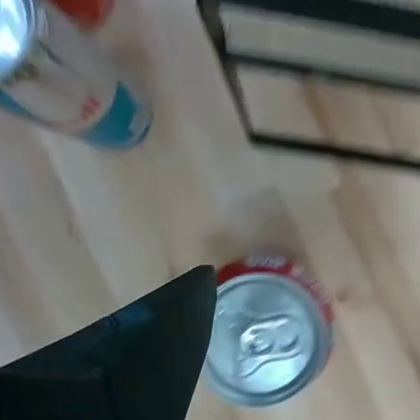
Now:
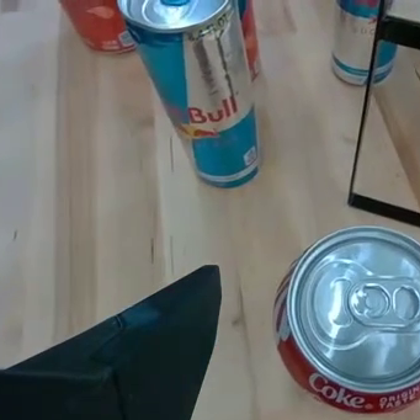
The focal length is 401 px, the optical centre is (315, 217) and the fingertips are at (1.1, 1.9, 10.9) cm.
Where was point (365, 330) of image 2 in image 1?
[259, 361]
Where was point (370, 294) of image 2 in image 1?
[258, 335]
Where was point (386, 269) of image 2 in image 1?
[268, 307]
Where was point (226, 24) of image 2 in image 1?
[47, 46]
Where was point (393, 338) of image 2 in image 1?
[280, 361]
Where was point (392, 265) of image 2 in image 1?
[273, 303]
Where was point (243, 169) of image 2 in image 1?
[132, 136]
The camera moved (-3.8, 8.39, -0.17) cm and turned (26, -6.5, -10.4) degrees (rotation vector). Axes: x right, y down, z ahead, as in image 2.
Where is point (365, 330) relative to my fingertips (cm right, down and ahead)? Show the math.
Same point in image 1: (259, 361)
Lens distortion: small
Corrected for the turn = (259, 361) rotated by (-26, 6.5, 10.4) degrees = (241, 608)
Disparity in y = 608 - 330 = 278 px
Pixels from centre = 608 - 217 = 391 px
Depth = (focal length * move down - pixels from centre * move ahead) / disparity = (401 * 8.39 - 391 * (-0.17)) / 278 = (3364.39 - (-66.47)) / 278 = 3430.86 / 278 = 12.3 cm
Right of the camera = (x - centre x) * depth / focal length = (365 - 315) * 12.3 / 401 = 1.5 cm
Down from the camera = (y - centre y) * depth / focal length = (330 - 217) * 12.3 / 401 = 3.5 cm
Offset = (right, down, depth) - fingertips = (1.5, 3.5, 12.3) - (1.1, 1.9, 10.9) = (0.4, 1.6, 1.4) cm
Between the fingers? no
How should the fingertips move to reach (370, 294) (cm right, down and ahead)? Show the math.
Same point in image 1: (258, 335)
Lens distortion: small
Corrected for the turn = (258, 335) rotated by (-26, 6.5, 10.4) degrees = (249, 565)
Disparity in y = 565 - 294 = 271 px
Pixels from centre = 565 - 217 = 348 px
Depth = (focal length * move down - pixels from centre * move ahead) / disparity = (401 * 8.39 - 348 * (-0.17)) / 271 = (3364.39 - (-59.16)) / 271 = 3423.55 / 271 = 12.6 cm
Right of the camera = (x - centre x) * depth / focal length = (370 - 315) * 12.6 / 401 = 1.7 cm
Down from the camera = (y - centre y) * depth / focal length = (294 - 217) * 12.6 / 401 = 2.4 cm
Offset = (right, down, depth) - fingertips = (1.7, 2.4, 12.6) - (1.1, 1.9, 10.9) = (0.6, 0.5, 1.7) cm
Between the fingers? maybe
